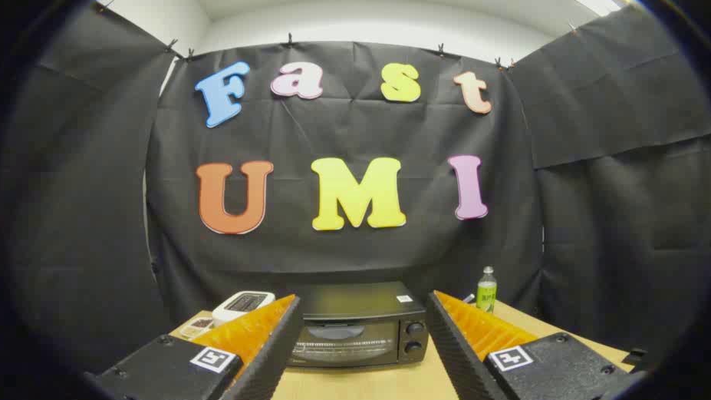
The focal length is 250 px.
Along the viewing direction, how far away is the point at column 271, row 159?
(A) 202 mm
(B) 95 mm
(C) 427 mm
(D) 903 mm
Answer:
(D)
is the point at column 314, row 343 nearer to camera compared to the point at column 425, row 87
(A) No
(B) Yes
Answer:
(B)
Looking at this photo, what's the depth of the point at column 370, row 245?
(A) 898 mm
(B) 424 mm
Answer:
(A)
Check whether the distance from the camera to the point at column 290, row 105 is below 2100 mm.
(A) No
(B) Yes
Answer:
(B)
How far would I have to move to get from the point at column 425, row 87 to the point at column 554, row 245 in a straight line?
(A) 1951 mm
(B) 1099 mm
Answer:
(B)
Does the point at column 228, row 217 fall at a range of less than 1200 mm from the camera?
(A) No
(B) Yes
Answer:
(B)
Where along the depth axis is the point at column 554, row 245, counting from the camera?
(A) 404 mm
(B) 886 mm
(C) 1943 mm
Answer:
(B)
